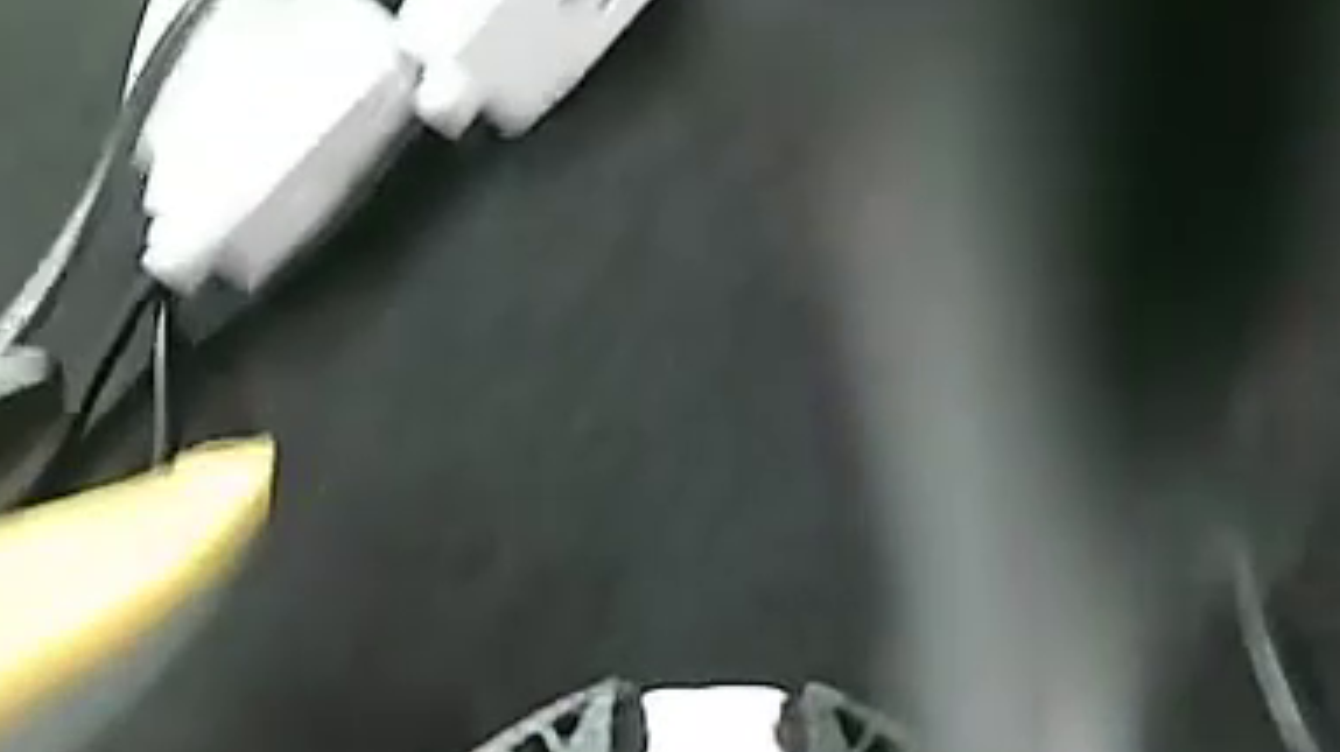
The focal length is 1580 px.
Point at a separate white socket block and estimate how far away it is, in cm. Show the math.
Pixel: (306, 103)
Edge pixels: (156, 278), (383, 12)
Span in pixels = √((383 - 156)² + (278 - 12)²) = 350 px
True span ≈ 6.0 cm
Depth = focal length × true span / span in pixels = 1580 × 6.0 / 350 = 27.1 cm
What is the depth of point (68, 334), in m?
0.286
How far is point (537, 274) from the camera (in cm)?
25.8
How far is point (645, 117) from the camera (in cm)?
26.3
